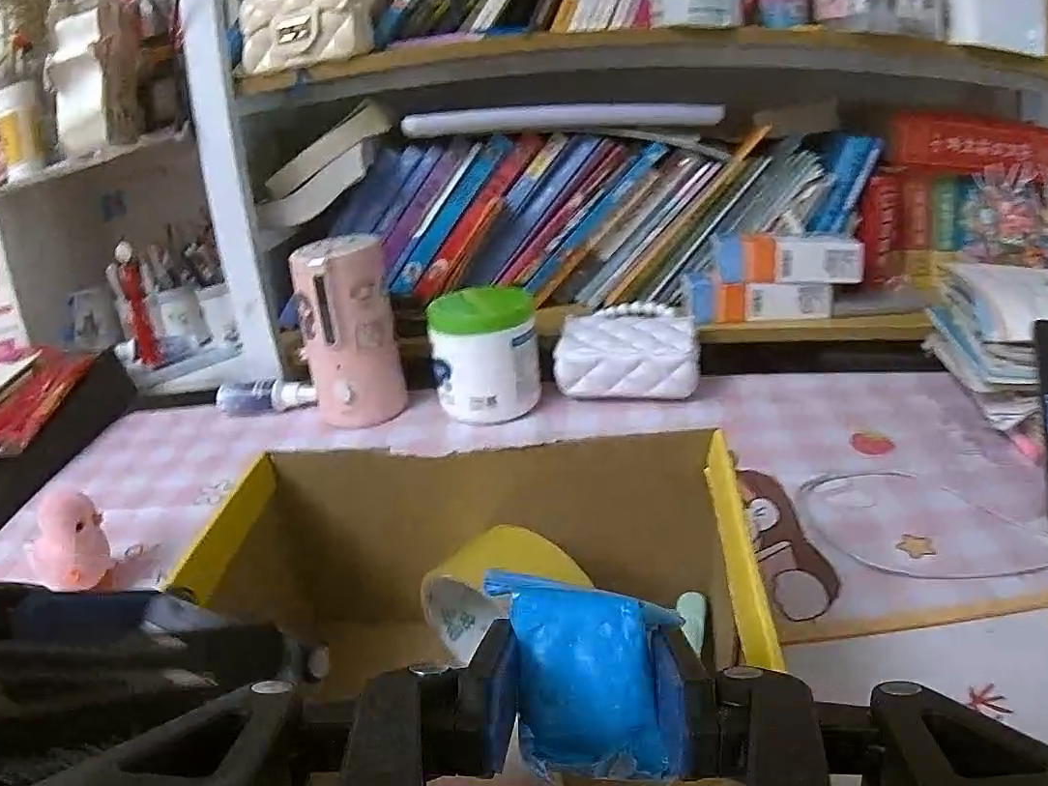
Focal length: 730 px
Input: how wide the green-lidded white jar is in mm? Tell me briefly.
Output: Somewhere near 88 millimeters.
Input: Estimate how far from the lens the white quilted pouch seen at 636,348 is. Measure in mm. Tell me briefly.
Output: The white quilted pouch seen at 636,348 sits about 618 millimeters away.
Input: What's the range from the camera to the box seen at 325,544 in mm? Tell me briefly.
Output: The box seen at 325,544 sits about 382 millimeters away.
